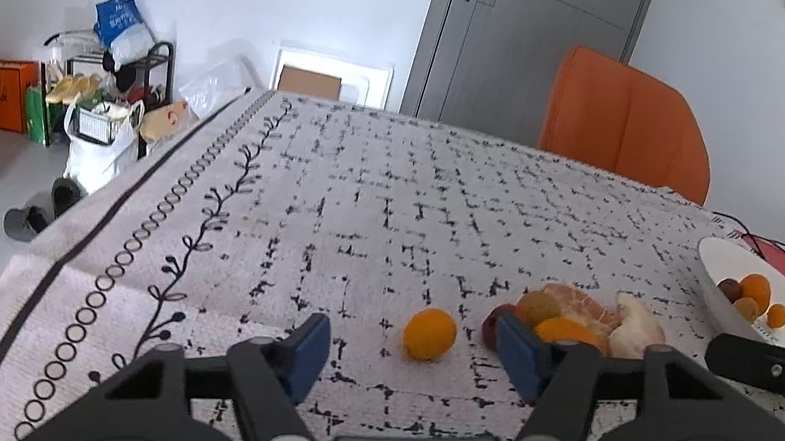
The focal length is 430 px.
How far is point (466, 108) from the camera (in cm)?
170.1
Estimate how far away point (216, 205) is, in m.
0.247
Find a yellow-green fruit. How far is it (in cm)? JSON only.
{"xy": [536, 307], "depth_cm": 22.2}
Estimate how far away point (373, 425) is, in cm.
15.7
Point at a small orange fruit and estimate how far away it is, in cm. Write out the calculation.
Pixel: (431, 333)
Opposite edges: (406, 350), (452, 319)
Apparent span = √((452 − 406)² + (350 − 319)²) = 55 px
Physical span ≈ 2.5 cm
Distance from the camera = focal length × physical span / apparent span = 430 × 2.5 / 55 = 19.5 cm
